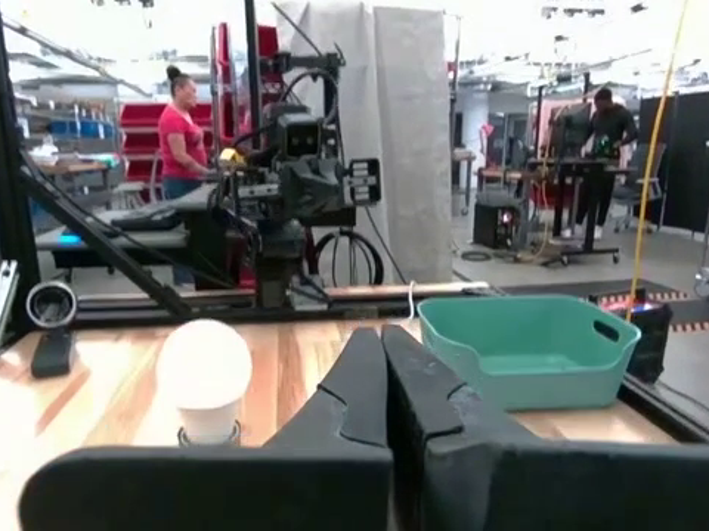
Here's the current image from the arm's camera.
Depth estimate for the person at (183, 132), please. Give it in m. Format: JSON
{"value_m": 3.49}

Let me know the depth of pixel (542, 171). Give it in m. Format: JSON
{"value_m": 4.96}

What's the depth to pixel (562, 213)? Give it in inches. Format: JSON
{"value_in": 196}

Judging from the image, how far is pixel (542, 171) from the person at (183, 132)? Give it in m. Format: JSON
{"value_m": 3.50}

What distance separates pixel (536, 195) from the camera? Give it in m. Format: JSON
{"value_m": 5.29}

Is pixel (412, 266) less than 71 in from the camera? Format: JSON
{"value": false}

